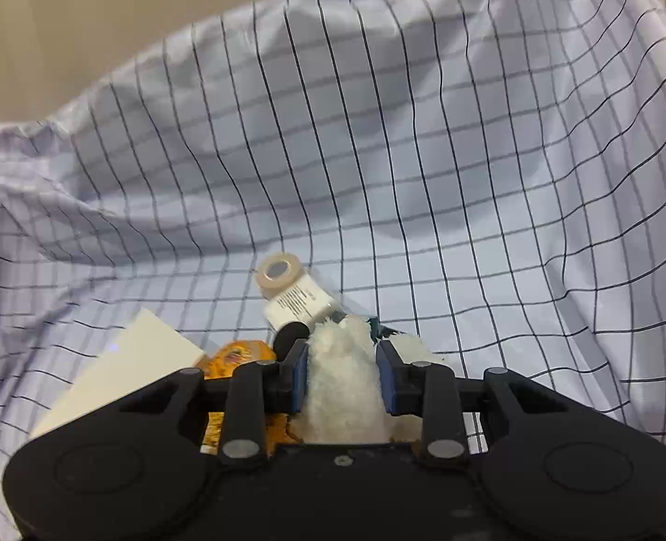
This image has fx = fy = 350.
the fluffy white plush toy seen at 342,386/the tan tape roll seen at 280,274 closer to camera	the fluffy white plush toy
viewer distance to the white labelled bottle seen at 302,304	12.1 in
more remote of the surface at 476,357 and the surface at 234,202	the surface at 234,202
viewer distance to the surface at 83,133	11.6 in
